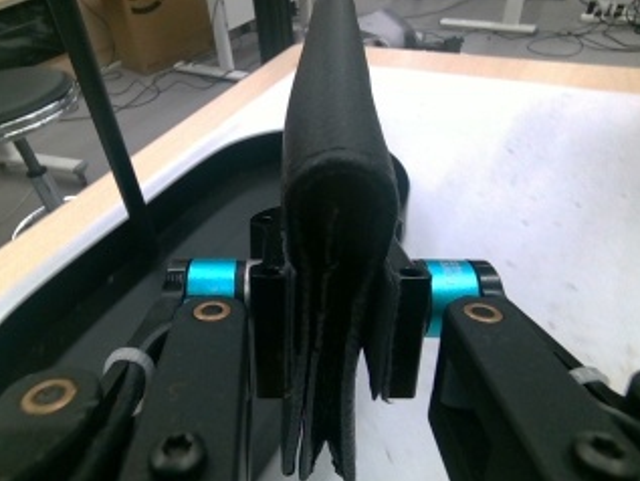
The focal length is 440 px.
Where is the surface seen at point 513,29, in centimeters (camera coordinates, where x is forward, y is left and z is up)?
(231.0, -98.1, 107.6)

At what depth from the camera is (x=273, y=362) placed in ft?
0.286

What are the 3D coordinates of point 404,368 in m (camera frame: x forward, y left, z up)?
(0.084, -0.016, -0.024)

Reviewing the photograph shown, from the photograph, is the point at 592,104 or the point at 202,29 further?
the point at 202,29

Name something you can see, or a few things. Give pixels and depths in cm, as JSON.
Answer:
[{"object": "tray", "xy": [105, 302], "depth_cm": 25.6}, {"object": "wallet", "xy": [336, 180], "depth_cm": 7.0}]

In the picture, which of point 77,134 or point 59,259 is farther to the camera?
point 77,134

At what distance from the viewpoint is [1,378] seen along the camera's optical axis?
0.208m

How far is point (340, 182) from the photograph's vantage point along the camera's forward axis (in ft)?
0.231

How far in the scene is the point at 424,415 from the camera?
20.1 cm

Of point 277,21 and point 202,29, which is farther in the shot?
point 202,29

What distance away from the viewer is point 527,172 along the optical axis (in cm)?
33.7

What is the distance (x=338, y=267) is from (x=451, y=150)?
1.033 ft

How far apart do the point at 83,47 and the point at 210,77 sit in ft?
7.093

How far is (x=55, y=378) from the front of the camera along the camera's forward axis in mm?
59

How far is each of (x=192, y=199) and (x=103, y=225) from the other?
0.083 metres

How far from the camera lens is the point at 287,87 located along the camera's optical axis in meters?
0.488

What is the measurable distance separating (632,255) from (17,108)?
976 millimetres

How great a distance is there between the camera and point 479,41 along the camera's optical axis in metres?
2.283
